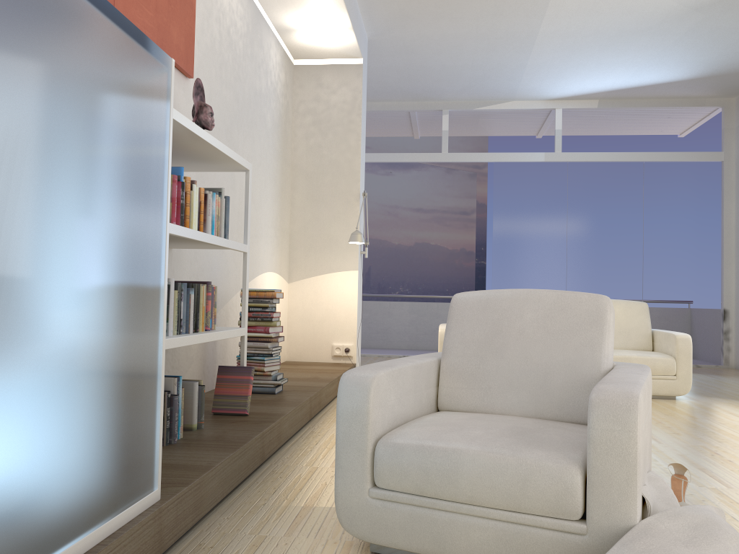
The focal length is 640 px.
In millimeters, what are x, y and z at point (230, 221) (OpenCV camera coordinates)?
(-1016, -409, 4679)

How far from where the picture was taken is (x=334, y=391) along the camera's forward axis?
5.09 meters

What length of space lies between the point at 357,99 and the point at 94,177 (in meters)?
5.13

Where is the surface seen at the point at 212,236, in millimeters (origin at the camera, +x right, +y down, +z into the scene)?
(-745, -194, 3039)

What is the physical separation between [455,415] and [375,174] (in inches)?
482

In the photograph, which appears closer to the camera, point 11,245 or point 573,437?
point 11,245

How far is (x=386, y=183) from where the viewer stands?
14.4 metres

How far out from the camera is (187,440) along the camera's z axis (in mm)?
2832

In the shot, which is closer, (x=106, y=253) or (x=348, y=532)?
(x=106, y=253)

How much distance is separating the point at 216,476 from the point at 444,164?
14162mm

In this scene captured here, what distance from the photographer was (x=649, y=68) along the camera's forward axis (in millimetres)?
7496

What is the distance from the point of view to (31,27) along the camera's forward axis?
134 centimetres

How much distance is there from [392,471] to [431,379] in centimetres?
58

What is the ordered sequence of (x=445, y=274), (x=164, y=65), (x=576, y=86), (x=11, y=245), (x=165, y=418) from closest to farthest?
1. (x=11, y=245)
2. (x=164, y=65)
3. (x=165, y=418)
4. (x=576, y=86)
5. (x=445, y=274)

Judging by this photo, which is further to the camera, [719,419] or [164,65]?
[719,419]

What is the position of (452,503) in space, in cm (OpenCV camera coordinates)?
(24, 67, 189)

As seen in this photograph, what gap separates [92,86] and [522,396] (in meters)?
1.72

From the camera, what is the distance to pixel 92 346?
1599 mm

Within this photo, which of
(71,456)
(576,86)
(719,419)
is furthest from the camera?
(576,86)

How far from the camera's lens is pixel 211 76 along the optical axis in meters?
4.24

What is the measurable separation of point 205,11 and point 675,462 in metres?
3.83

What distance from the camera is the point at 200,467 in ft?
7.83

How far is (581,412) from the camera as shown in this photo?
2.26 m
